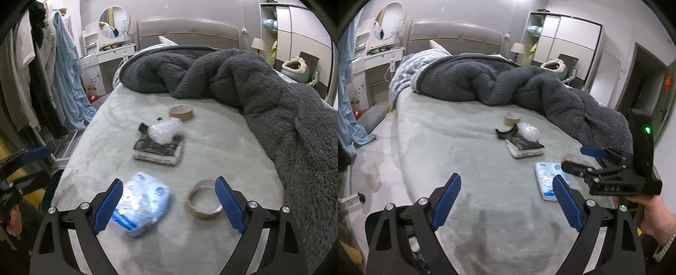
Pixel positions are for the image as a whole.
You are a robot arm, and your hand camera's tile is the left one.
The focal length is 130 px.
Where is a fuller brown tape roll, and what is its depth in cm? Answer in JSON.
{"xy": [181, 113], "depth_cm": 27.0}
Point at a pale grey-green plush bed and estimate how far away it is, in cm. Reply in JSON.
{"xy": [222, 152], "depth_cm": 20.8}
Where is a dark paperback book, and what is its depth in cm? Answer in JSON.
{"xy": [158, 149], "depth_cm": 19.5}
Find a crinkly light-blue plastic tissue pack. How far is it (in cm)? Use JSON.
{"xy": [141, 205], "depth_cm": 13.6}
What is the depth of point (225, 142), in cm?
22.7
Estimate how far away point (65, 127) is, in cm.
56.8
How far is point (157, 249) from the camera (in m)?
0.106
